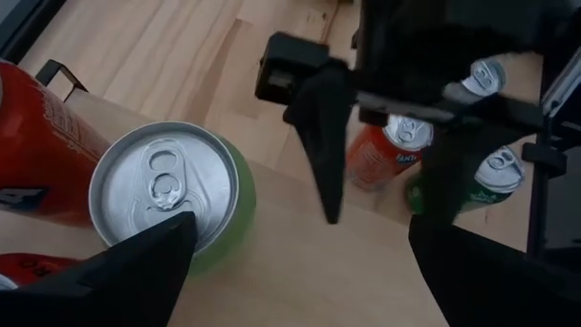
1. am i left of the orange can at (395, 143)
Yes
2. With a tolerance of 2 centimeters, is the gripper pointed at the green can at (166, 191)?
No
3. How much reach is still needed along the approach axis to get level with the orange can at (395, 143) (cm)? Number only.
18.3
4. How much reach is still needed along the approach axis to get level with the green can at (166, 191) (cm)? Number only.
0.6
